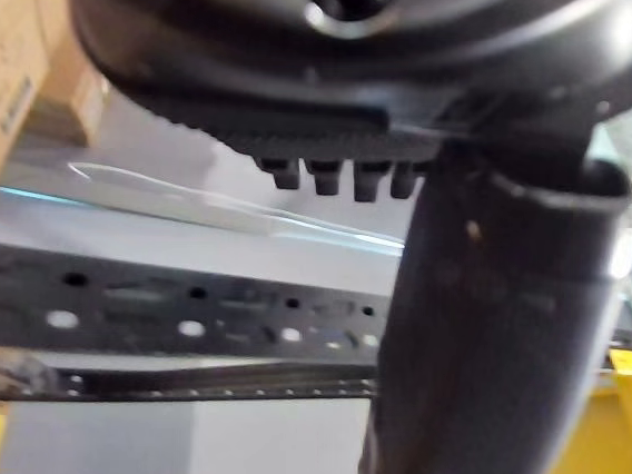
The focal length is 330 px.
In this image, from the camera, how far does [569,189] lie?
0.048 metres

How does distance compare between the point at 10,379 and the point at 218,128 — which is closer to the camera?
the point at 218,128

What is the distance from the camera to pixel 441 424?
0.059 meters

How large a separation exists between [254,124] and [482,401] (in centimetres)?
6.0

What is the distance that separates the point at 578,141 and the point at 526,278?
22mm

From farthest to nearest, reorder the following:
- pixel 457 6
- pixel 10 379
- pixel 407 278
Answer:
pixel 10 379 > pixel 407 278 > pixel 457 6

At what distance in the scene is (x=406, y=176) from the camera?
4.10 inches

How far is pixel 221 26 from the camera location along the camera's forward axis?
0.045 metres

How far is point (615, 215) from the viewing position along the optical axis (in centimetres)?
4.7

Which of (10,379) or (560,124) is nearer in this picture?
(560,124)

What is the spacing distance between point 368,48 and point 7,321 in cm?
21.2

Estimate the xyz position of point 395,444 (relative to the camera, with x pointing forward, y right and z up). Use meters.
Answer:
(0.068, 0.017, -0.045)

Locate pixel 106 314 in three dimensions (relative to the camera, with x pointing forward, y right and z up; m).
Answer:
(0.182, -0.113, -0.042)

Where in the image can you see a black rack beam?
(183,326)

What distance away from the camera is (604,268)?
4.6 cm

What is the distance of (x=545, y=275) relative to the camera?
4.7 centimetres

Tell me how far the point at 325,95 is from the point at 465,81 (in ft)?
0.065

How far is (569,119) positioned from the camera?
48mm
